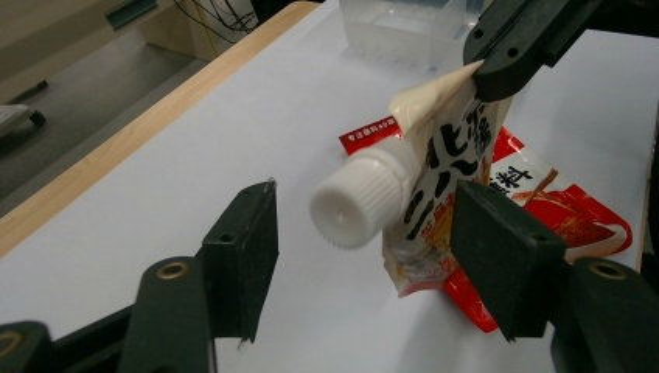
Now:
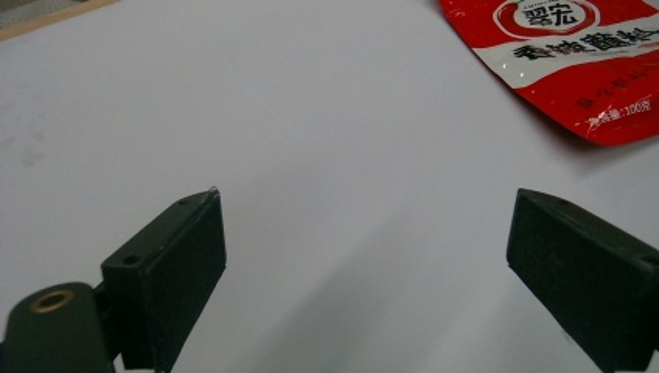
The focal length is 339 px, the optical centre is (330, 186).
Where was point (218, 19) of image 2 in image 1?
[164, 215]
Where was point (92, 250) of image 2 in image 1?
out of view
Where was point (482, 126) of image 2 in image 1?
[405, 310]
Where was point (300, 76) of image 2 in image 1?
hidden
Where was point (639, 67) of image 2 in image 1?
hidden
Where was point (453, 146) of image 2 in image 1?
[385, 340]
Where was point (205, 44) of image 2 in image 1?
[158, 252]
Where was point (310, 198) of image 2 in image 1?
out of view
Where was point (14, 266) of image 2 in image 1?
out of view
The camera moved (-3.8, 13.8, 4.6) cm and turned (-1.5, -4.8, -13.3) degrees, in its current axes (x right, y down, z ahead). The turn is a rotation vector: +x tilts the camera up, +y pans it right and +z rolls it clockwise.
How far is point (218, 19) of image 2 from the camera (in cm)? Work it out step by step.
Match in image 1: (164, 215)
Lens distortion: small
With the camera's turn undone = (164, 215) rotated by (1.5, 4.8, 13.3) degrees = (197, 171)
Disparity in y = 171 − 19 = 152 px
Pixels from centre = 171 − 186 = -15 px
Depth = (focal length × move down − pixels from centre × move ahead) ÷ disparity = (339 × 13.8 − (-15) × 4.6) ÷ 152 = (4678.2 − (-69)) ÷ 152 = 4747.2 ÷ 152 = 31.2 cm
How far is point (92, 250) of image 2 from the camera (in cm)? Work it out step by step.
Match in image 1: out of view, so can't triangulate
Estimated depth ≈ 16.7 cm
